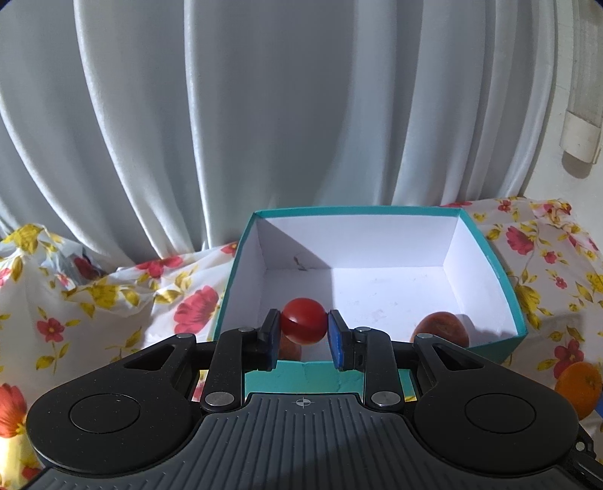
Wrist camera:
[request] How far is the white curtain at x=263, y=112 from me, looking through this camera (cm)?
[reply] 34.8 centimetres
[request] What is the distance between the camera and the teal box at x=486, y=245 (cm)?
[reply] 28.0 centimetres
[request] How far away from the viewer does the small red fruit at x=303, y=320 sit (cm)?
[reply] 13.7 centimetres
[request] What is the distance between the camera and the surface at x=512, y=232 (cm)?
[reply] 44.6 centimetres
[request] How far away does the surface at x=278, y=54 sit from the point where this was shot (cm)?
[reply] 30.0 centimetres
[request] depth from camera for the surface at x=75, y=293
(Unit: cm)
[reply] 30.4 centimetres
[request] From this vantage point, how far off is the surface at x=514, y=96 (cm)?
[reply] 40.0 centimetres
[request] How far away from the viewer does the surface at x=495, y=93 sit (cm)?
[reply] 37.0 centimetres
